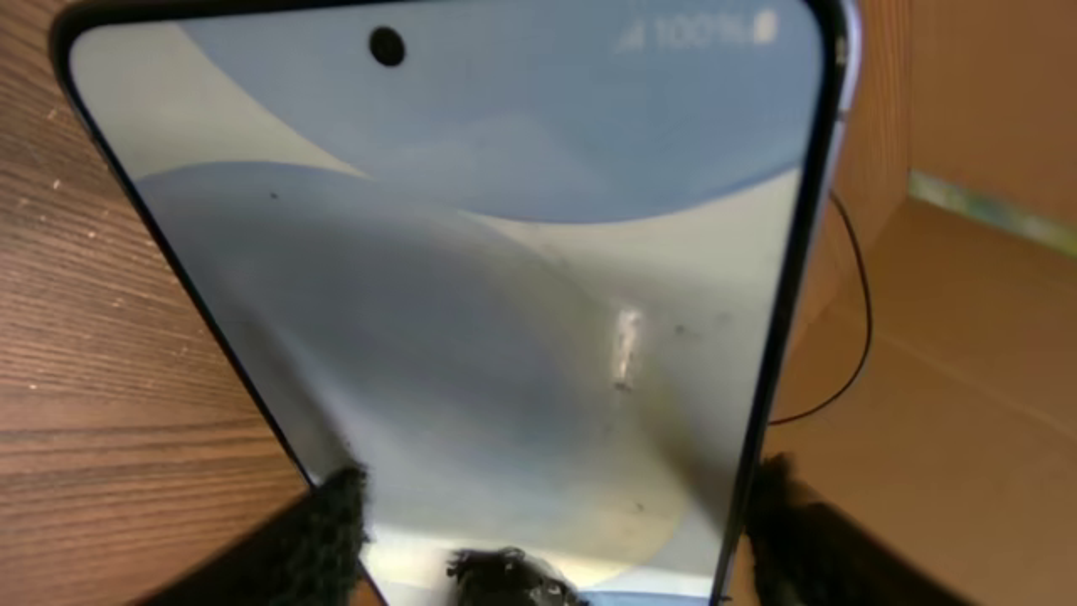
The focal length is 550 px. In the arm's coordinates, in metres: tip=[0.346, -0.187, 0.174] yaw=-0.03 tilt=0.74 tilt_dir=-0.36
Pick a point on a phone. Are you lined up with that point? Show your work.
Phone: at (477, 194)
Going straight down, the gripper lands at: (534, 497)
Gap right in the picture: about -0.004 m
Gap up in the picture: about 0.056 m
Picture right, in the arm's axes = (cos(yaw), sin(yaw)) = (cos(-0.03), sin(-0.03)) = (1.000, -0.030)
Picture up, in the arm's axes = (-sin(yaw), cos(yaw)) = (0.030, 1.000)
Move = gap right * picture right + gap up * picture up = -0.004 * (1.000, -0.030) + 0.056 * (0.030, 1.000) = (-0.002, 0.056) m
Goal = tip + move = (0.346, -0.187) + (-0.002, 0.056) = (0.344, -0.131) m
Length of the move = sqrt((-0.002)^2 + 0.056^2) = 0.056 m
Lined up (within 0.02 m)? 0.056 >= 0.02, so no
